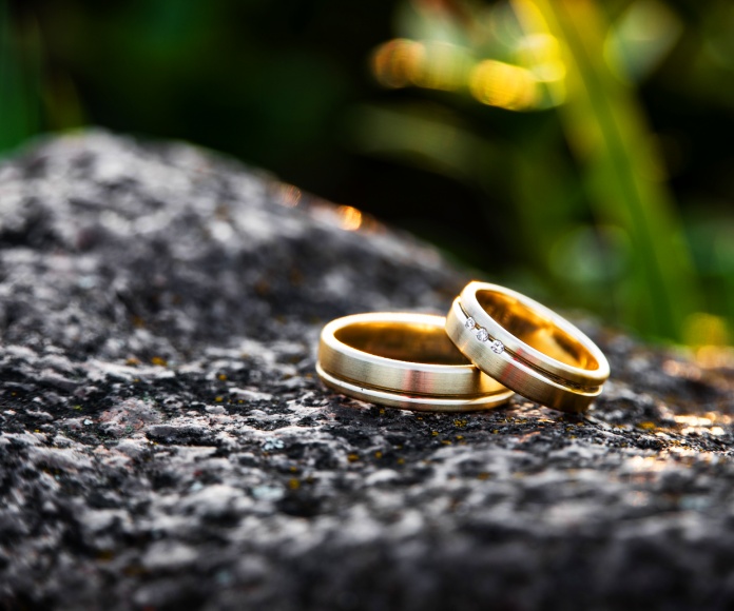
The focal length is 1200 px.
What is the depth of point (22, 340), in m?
0.14
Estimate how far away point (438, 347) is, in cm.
15.4
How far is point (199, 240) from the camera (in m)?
0.16
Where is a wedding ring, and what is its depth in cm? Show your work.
Pixel: (403, 363)
Endpoints: (321, 340), (510, 395)
Apparent size = √((510 - 321)² + (395 - 340)²) = 197 px
Physical size ≈ 2.2 cm
Distance from the camera = focal length · physical size / apparent size = 1200 · 2.2 / 197 = 13.4 cm
